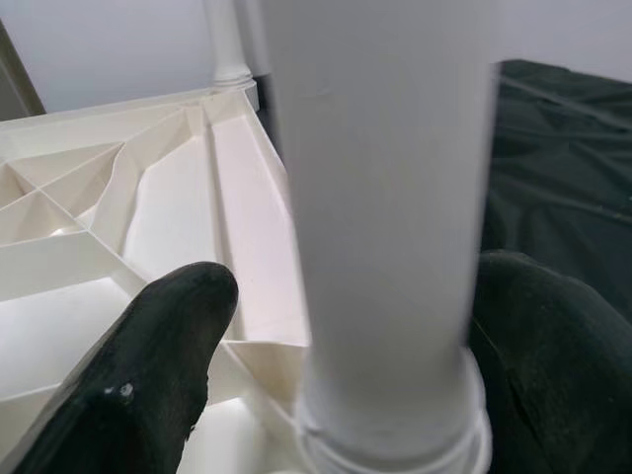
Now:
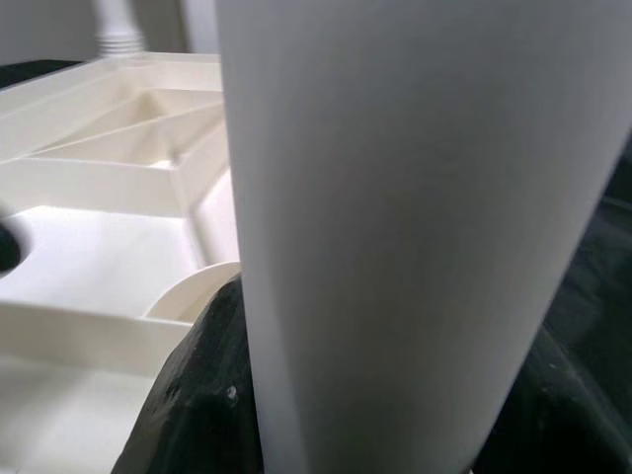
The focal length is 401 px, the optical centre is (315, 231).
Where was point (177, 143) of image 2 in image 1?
[68, 207]
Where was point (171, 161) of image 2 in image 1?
[69, 227]
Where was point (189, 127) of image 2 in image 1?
[73, 188]
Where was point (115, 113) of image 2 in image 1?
out of view
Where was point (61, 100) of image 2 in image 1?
out of view
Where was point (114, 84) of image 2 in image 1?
out of view
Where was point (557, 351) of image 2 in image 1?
on the gripper
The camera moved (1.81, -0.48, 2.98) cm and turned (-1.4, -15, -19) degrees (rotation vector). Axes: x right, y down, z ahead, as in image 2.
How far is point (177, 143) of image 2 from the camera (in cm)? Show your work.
Match in image 1: (68, 207)
Lens distortion: small
Without the rotation = (68, 207) rotated by (1.4, 15, 19) degrees = (213, 146)
Parallax in x = 213 - 177 = 36 px
Pixels from centre = 213 - 315 = -102 px
Depth = (focal length * move right - pixels from centre * move ahead) / parallax = (401 * 1.81 - (-102) * 2.98) / 36 = (725.81 - (-303.96)) / 36 = 1029.77 / 36 = 28.6 cm
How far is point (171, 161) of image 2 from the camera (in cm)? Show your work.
Match in image 1: (69, 227)
Lens distortion: small
Without the rotation = (69, 227) rotated by (1.4, 15, 19) degrees = (208, 163)
Parallax in x = 208 - 171 = 37 px
Pixels from centre = 208 - 315 = -107 px
Depth = (focal length * move right - pixels from centre * move ahead) / parallax = (401 * 1.81 - (-107) * 2.98) / 37 = (725.81 - (-318.86)) / 37 = 1044.67 / 37 = 28.2 cm
